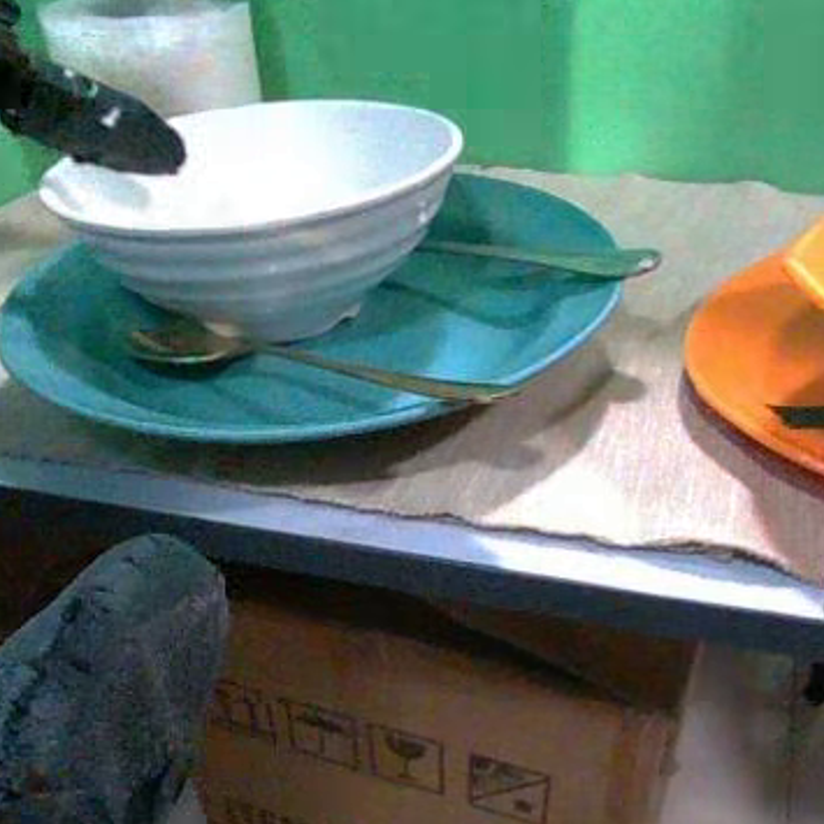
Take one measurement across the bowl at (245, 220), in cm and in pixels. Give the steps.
Real span ≈ 12.4 cm
Edge pixels: (66, 220), (428, 220)
Span in pixels = 428 - 66 = 362 px
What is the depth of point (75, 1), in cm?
49.7
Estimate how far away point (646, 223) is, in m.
0.485
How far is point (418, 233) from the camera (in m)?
0.360
